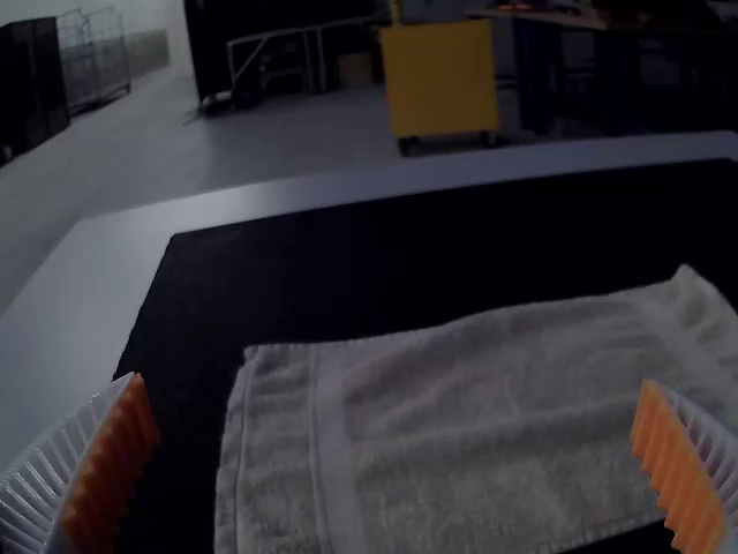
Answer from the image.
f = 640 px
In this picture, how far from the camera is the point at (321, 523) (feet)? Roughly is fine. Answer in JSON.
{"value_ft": 1}

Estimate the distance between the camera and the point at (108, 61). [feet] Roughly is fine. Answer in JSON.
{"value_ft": 21}

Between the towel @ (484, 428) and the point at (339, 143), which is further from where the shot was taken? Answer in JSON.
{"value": "point at (339, 143)"}

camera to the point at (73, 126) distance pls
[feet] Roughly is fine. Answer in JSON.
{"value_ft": 21}

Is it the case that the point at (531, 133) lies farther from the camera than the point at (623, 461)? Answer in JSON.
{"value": true}

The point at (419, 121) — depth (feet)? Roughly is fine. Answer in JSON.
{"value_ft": 12}

